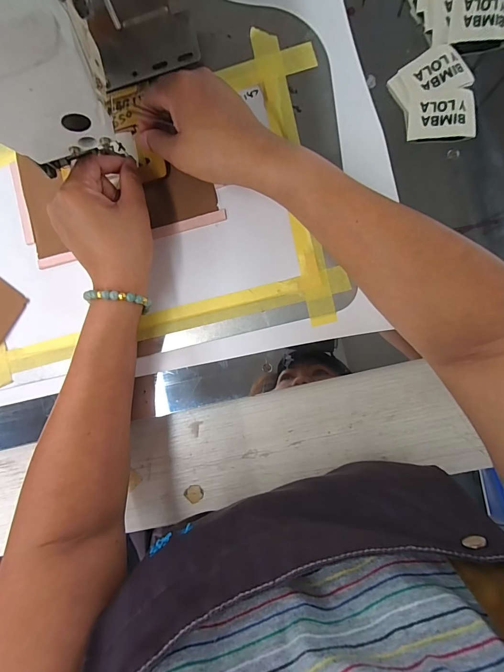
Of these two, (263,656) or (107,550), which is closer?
(263,656)

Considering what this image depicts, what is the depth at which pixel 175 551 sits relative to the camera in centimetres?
22.8

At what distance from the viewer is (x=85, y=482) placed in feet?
0.87

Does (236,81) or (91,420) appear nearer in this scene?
(91,420)

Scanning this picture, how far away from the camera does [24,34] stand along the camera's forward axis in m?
0.16

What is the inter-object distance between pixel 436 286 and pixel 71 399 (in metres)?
0.29

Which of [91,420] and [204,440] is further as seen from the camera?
[204,440]

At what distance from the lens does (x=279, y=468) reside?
0.34 meters

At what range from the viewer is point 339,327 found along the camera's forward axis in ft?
1.02

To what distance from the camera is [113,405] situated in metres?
0.29

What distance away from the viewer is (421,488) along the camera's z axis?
0.761 ft

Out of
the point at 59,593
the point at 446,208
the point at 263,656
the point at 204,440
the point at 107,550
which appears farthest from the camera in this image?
the point at 204,440

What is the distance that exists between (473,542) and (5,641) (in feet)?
0.92

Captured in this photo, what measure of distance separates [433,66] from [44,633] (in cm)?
51.2

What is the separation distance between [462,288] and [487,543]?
0.500ft

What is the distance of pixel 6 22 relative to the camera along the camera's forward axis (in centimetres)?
14.9

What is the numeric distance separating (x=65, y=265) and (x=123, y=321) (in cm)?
12.0

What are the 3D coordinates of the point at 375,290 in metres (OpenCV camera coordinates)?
(0.096, -0.035, 0.260)

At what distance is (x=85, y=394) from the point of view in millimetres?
275

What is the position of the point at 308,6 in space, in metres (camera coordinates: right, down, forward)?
(0.052, -0.307, 0.311)

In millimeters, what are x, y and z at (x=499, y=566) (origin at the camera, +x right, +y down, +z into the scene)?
(127, 118, 171)

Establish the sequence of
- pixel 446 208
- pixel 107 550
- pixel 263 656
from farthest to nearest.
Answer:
1. pixel 446 208
2. pixel 107 550
3. pixel 263 656
